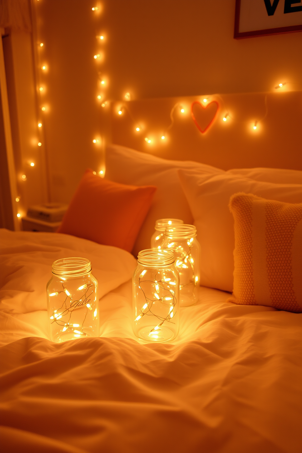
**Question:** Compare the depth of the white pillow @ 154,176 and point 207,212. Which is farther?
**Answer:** The white pillow @ 154,176

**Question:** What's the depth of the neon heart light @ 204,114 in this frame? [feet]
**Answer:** 8 ft

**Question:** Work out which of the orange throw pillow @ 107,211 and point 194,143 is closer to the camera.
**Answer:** The orange throw pillow @ 107,211

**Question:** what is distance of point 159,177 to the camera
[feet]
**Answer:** 7 ft

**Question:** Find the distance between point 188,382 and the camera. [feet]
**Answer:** 4 ft

